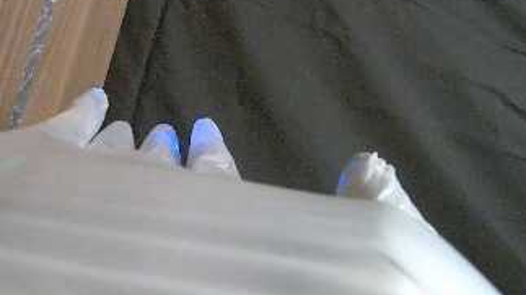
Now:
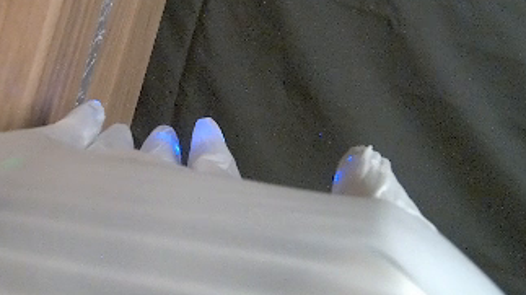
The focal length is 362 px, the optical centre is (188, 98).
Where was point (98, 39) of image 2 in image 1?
[36, 53]
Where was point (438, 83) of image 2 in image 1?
[385, 97]
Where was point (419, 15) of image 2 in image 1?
[365, 32]
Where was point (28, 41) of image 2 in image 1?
out of view
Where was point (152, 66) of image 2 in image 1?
[109, 81]
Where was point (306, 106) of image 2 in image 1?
[262, 120]
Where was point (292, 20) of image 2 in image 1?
[246, 37]
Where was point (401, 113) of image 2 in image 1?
[351, 125]
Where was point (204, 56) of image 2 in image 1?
[161, 71]
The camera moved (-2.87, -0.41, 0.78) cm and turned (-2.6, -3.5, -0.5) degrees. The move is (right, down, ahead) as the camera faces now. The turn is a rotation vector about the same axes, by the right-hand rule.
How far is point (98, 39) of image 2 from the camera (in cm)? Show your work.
In image 1: (36, 53)
Lens distortion: small
With the camera's turn undone = (36, 53) rotated by (2.6, 3.5, 0.5) degrees = (61, 36)
Disparity in x = 61 - 98 = -37 px
Pixels from centre = 61 - 188 = -127 px
Depth = (focal length × move right - pixels from centre × move ahead) / disparity = (362 × (-2.87) - (-127) × 0.78) / (-37) = (-1038.94 - (-99.06)) / (-37) = -939.88 / (-37) = 25.4 cm
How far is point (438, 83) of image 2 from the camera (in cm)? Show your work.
In image 1: (385, 97)
Lens distortion: small
With the camera's turn undone = (385, 97) rotated by (2.6, 3.5, 0.5) degrees = (415, 82)
Disparity in x = 415 - 438 = -23 px
Pixels from centre = 415 - 188 = 227 px
Depth = (focal length × move right - pixels from centre × move ahead) / disparity = (362 × (-2.87) - 227 × 0.78) / (-23) = (-1038.94 - 177.06) / (-23) = -1216 / (-23) = 52.9 cm
